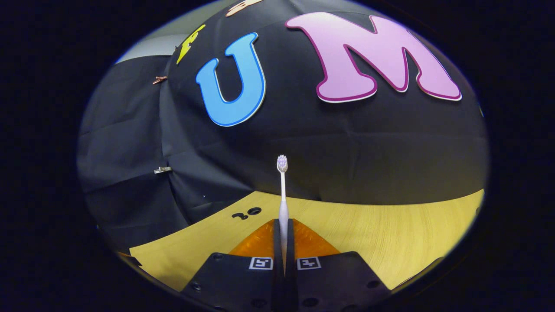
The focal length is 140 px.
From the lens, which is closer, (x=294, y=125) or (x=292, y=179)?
(x=294, y=125)

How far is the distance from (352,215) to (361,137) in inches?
9.26

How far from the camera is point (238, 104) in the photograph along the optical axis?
0.372 metres

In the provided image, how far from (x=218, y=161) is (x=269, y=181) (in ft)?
0.815

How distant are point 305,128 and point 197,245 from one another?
0.476 m

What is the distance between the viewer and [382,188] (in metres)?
0.279

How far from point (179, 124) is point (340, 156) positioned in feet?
2.568

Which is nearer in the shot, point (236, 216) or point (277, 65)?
point (277, 65)

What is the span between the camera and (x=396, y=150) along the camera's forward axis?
21.8cm

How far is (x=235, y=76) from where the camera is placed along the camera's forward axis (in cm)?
32.7

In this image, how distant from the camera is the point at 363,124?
23.8cm

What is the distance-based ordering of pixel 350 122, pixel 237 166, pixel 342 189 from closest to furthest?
pixel 350 122
pixel 342 189
pixel 237 166

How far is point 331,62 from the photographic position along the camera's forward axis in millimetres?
195

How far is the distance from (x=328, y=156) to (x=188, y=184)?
72.1 centimetres

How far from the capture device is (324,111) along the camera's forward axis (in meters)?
0.269

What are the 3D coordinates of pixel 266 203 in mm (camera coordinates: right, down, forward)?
(-42, 185, 488)

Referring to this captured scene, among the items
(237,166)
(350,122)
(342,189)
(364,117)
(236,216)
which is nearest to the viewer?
(364,117)

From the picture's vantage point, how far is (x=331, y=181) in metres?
0.358

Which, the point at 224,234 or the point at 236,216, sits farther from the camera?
the point at 236,216

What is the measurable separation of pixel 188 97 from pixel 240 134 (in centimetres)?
37.9

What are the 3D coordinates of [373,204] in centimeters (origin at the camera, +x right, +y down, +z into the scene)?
(27.8, 14.8, 31.8)

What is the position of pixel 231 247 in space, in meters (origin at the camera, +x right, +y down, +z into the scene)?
(-0.121, 0.260, 0.280)

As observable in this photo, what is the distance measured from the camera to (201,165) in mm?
620
